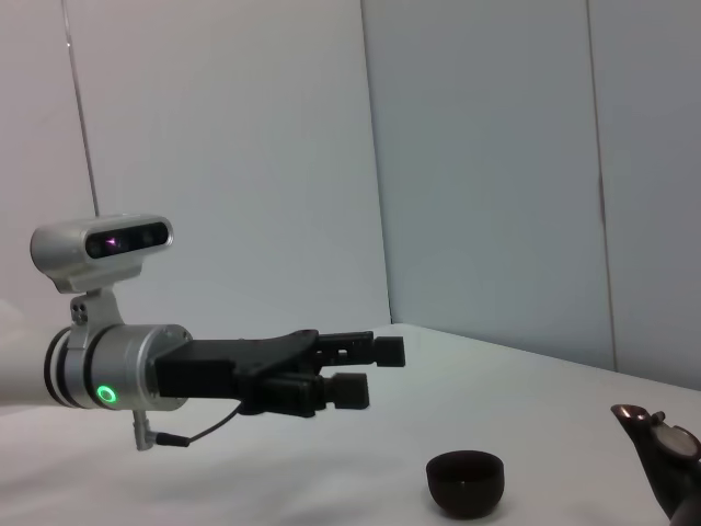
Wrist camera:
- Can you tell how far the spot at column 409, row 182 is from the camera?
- ~94.8 centimetres
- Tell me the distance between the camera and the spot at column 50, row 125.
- ~77.0 centimetres
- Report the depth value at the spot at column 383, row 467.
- ~51.9 centimetres
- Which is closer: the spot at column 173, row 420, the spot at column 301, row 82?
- the spot at column 173, row 420
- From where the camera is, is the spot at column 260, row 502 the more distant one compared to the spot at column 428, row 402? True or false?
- false
